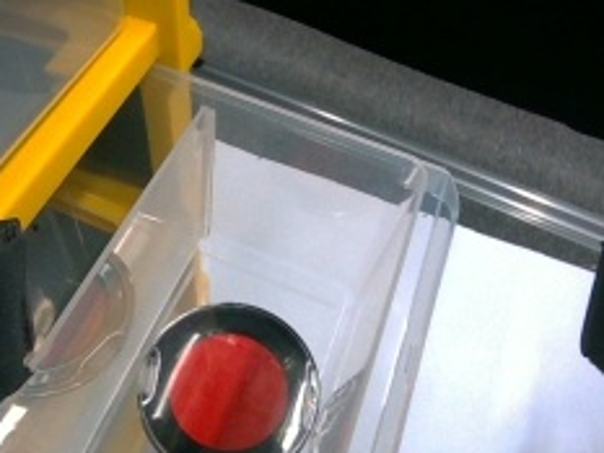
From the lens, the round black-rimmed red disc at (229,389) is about 188 mm away.
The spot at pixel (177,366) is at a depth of 190 mm.
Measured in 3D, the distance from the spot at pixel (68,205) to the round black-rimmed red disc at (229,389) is 104 mm.
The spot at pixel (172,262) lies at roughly 195 mm from the camera.
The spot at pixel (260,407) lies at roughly 186 mm from the camera.
